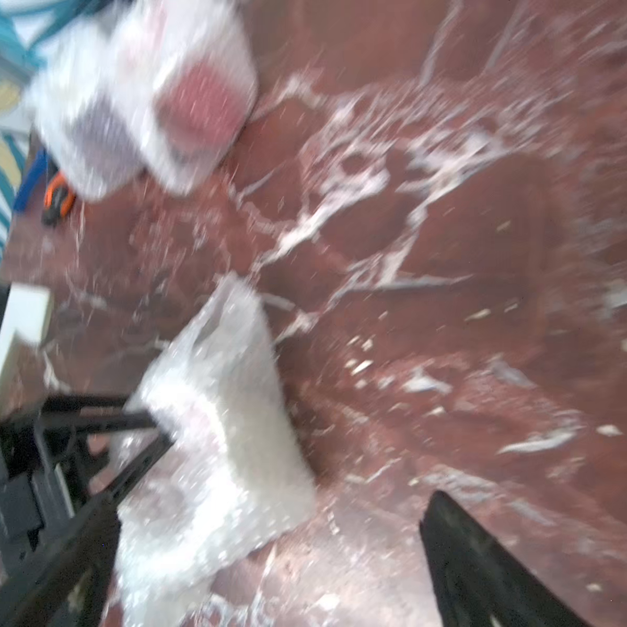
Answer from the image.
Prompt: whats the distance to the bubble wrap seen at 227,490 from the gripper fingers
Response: That's about 9.7 centimetres.

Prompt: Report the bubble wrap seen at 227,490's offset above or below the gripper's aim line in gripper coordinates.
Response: The gripper should go 7.2 centimetres down.

